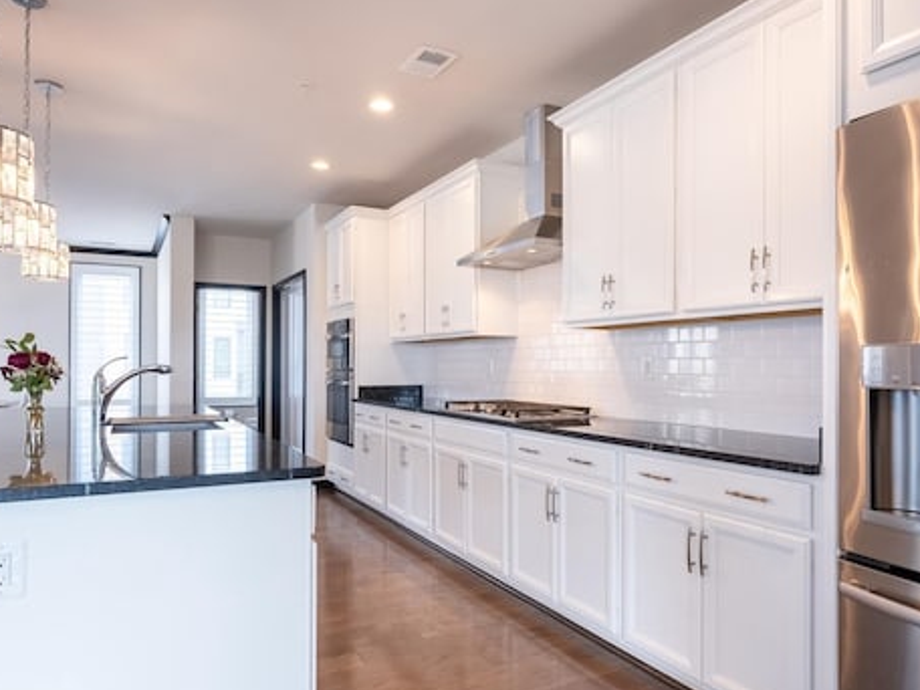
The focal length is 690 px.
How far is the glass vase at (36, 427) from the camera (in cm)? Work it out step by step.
Endpoints: (35, 394), (35, 461)
Actual size: about 21.4 cm
Size in the image = 461 - 394 = 67 px
Depth = focal length * actual size / size in the image = 690 * 21.4 / 67 = 220.4 cm
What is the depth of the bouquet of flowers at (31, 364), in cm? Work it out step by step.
Endpoints: (5, 340), (53, 390)
Actual size: about 25.6 cm
Size in the image = sqrt((53 - 5)^2 + (390 - 340)^2) = 69 px
Depth = focal length * actual size / size in the image = 690 * 25.6 / 69 = 256.0 cm
